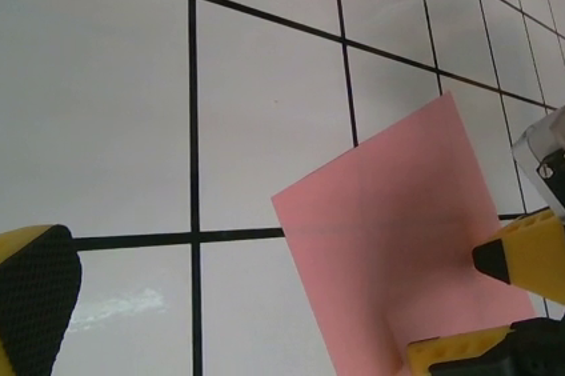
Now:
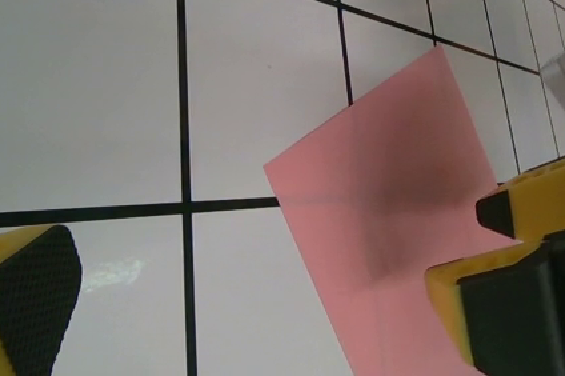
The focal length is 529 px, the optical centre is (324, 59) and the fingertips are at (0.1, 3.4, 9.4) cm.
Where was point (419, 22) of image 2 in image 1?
[422, 56]
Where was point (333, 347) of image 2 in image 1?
out of view
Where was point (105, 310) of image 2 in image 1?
[115, 338]
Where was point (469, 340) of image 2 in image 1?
out of view
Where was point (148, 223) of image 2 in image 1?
[156, 252]
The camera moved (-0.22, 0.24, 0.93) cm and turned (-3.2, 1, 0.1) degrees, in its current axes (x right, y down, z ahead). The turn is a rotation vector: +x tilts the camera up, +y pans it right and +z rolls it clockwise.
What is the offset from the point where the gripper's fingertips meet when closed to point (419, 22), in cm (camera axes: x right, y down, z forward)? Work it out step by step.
Match in image 1: (422, 56)
Lens distortion: small
With the camera's turn undone = (422, 56) rotated by (3.2, -1, -0.1) degrees = (413, 26)
Shift in x = 413 - 419 = -6 px, too small to triangulate
Estimated depth ~ 34.8 cm
Right of the camera = (x - centre x) * depth / focal length = (419 - 324) * 34.8 / 529 = 6.2 cm
Down from the camera = (y - centre y) * depth / focal length = (22 - 59) * 34.8 / 529 = -2.4 cm
Offset = (right, down, depth) - fingertips = (6.2, -2.4, 34.8) - (0.1, 3.4, 9.4) = (6.1, -5.8, 25.4) cm
Between the fingers? no
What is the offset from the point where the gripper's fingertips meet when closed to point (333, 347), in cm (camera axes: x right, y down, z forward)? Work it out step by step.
Match in image 1: out of view, so can't triangulate
Estimated depth ~ 21.7 cm
Right of the camera = (x - centre x) * depth / focal length = (333 - 324) * 21.7 / 529 = 0.4 cm
Down from the camera = (y - centre y) * depth / focal length = (347 - 59) * 21.7 / 529 = 11.8 cm
Offset = (right, down, depth) - fingertips = (0.4, 11.8, 21.7) - (0.1, 3.4, 9.4) = (0.3, 8.4, 12.3) cm
Between the fingers? no
